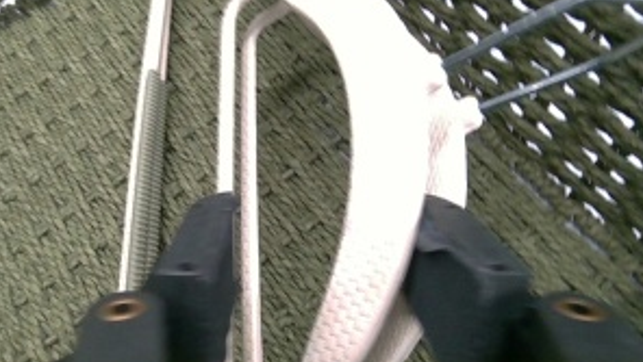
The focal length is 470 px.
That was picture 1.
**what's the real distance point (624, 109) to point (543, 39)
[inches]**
about 1.2 in

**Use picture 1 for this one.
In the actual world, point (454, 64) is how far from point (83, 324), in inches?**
about 6.4 in

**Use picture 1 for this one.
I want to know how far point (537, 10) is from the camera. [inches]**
about 5.7 in

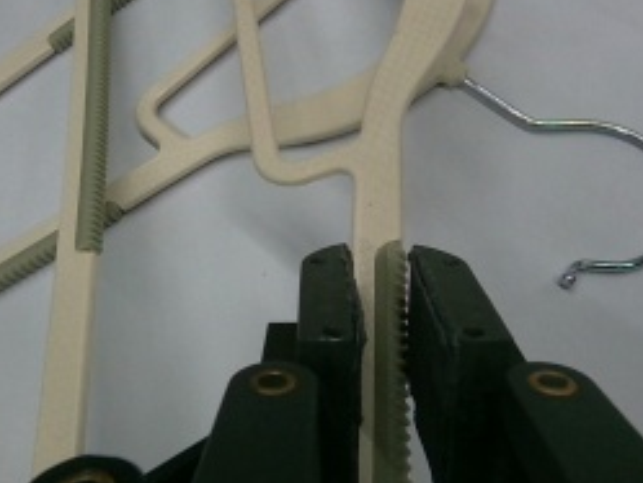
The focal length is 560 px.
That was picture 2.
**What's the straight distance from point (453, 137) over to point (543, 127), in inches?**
about 1.0 in

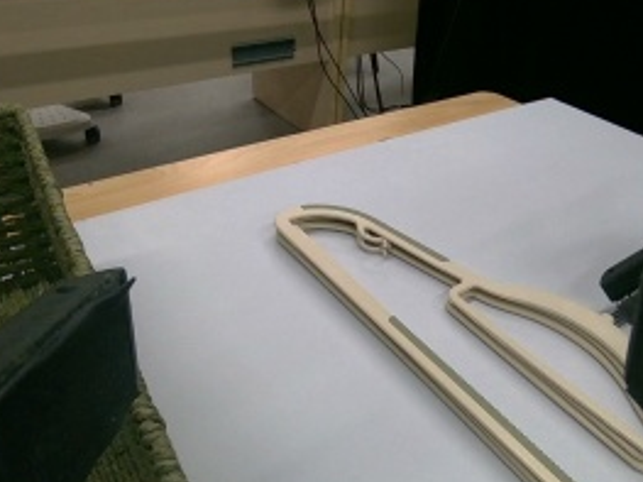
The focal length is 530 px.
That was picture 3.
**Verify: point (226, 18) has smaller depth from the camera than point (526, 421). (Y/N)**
N

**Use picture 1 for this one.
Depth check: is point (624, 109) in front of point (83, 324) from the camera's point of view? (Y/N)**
N

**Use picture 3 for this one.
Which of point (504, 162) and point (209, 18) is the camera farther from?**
point (209, 18)

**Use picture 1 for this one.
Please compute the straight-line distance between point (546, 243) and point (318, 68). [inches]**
about 4.7 in

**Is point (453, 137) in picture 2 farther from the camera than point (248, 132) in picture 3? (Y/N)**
N

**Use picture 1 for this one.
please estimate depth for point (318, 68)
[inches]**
about 8.6 in

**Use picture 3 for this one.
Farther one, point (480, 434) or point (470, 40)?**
point (470, 40)

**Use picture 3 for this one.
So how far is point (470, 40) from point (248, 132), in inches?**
about 34.4 in

